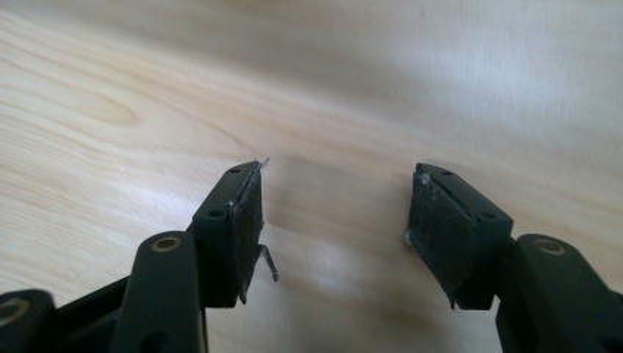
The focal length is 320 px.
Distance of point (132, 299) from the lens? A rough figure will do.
5 cm.
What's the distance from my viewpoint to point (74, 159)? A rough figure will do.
12 cm.
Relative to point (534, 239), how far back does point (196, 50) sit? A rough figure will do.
5 cm.
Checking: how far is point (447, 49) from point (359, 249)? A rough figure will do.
8 cm.
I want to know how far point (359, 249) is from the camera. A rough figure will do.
11 cm.
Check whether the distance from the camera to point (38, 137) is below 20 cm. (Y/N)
Y.
